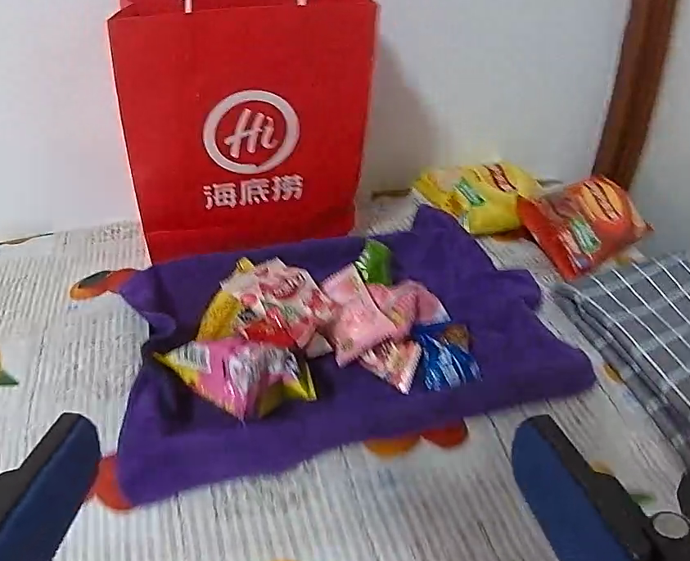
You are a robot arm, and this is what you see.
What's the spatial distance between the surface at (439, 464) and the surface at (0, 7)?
593 millimeters
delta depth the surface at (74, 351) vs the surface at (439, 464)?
57 millimeters
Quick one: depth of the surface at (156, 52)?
351 millimeters
